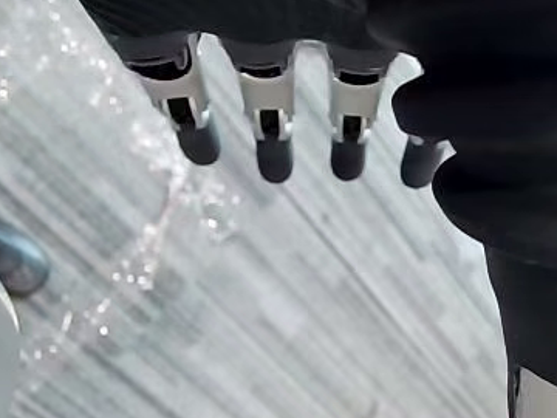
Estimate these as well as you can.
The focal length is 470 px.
In this photo, of point (x=27, y=246) and point (x=495, y=265), the more distant one is point (x=27, y=246).
